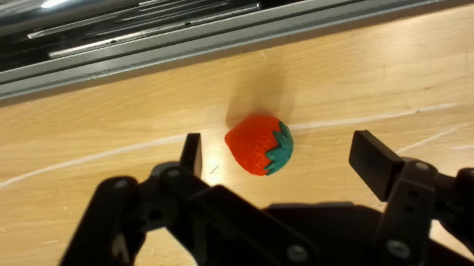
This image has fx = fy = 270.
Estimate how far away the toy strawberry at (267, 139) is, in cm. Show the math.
Physical size: about 4.0 cm
Edges: (238, 162), (286, 125)
Size in pixels = sqrt((286 - 238)^2 + (162 - 125)^2) = 61 px
Depth = focal length * physical size / size in pixels = 270 * 4.0 / 61 = 17.7 cm
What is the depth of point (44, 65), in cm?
19.5
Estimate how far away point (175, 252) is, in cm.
27.7
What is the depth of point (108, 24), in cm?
18.3
